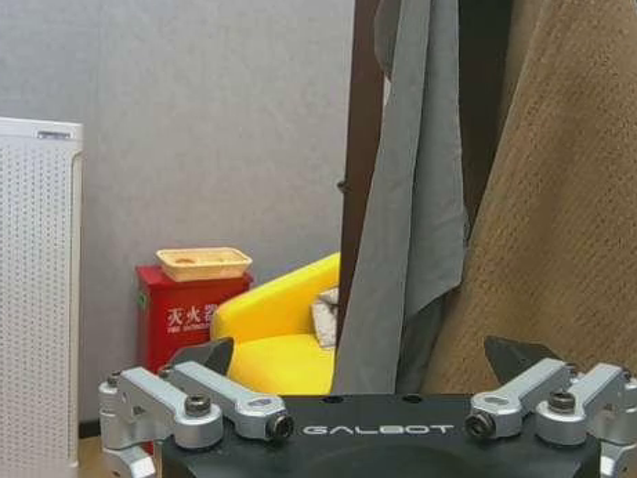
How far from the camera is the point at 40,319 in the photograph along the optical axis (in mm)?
1394

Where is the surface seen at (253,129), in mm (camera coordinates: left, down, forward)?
(239, -407, 2008)

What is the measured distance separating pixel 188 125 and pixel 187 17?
360mm

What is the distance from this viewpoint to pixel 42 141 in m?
1.28

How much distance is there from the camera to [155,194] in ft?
6.14

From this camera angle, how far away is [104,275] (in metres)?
1.84

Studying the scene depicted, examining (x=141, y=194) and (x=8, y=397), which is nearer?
(x=8, y=397)

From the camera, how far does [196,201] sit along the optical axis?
6.384 feet

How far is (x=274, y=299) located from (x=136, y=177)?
0.63 meters

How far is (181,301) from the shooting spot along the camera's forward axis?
175.6 cm

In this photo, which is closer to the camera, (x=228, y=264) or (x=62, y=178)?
(x=62, y=178)

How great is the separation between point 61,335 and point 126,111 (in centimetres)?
76.1

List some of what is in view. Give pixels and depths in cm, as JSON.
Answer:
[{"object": "yellow chair", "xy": [281, 333], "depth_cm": 171.2}]

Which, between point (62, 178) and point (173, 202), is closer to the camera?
point (62, 178)

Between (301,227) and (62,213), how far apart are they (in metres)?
0.98

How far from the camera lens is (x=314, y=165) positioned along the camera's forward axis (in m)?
2.15

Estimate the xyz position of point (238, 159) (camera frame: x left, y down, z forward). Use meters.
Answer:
(0.292, -0.292, 1.996)

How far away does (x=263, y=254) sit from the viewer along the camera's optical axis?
209.1cm
